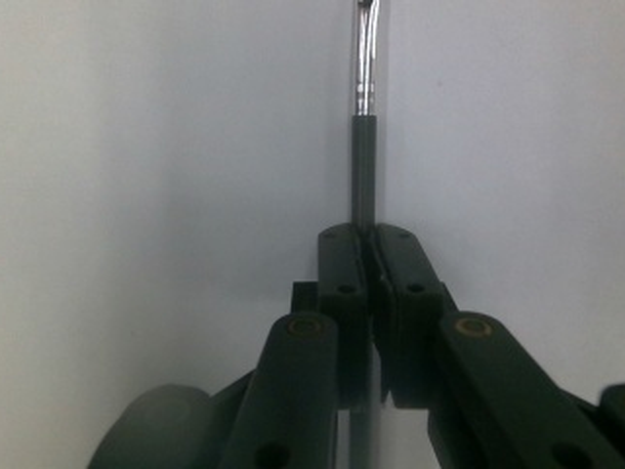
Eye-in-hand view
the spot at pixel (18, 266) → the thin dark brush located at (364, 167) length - 0.097 m.
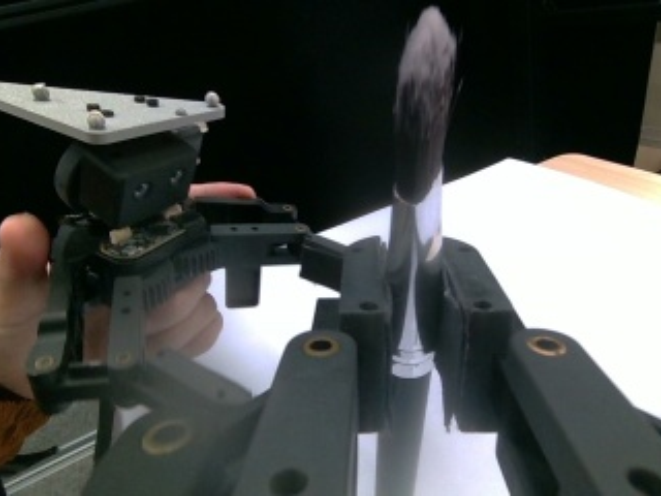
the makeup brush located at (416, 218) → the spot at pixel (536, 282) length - 0.311 m.
